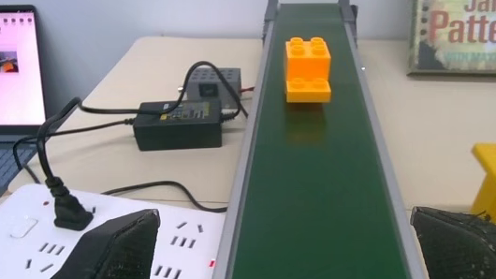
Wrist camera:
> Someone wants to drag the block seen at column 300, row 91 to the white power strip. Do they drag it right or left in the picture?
left
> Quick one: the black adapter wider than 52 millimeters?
No
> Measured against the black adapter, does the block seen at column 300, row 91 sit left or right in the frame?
right
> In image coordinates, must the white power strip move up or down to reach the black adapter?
up
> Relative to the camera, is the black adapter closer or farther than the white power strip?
farther
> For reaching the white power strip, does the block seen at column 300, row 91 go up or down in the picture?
down
